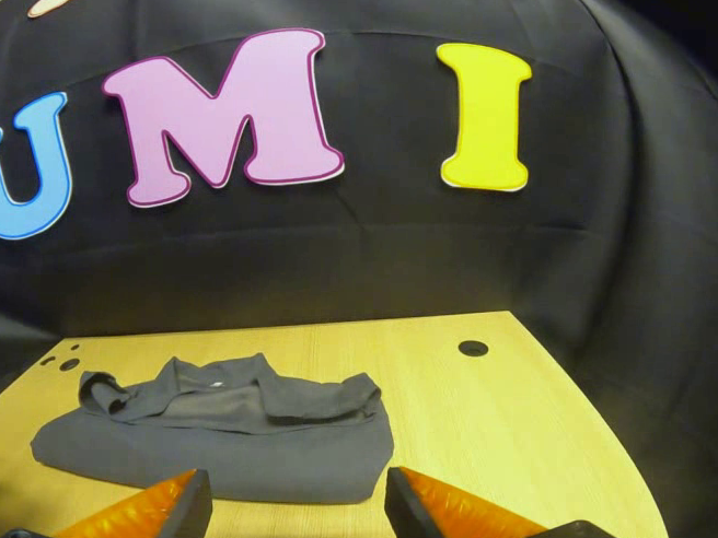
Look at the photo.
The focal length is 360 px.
Q1. How far from the camera would you say the point at column 206, row 439 is? [m]
A1. 0.374 meters

Q2. How far from the camera would you say the point at column 533, row 312 is? [m]
A2. 0.702 meters

Q3. How far from the camera would you say the point at column 534, row 185 is? [m]
A3. 0.574 meters

Q4. How far from the camera would you say the point at column 193, row 171 is? [m]
A4. 0.498 meters

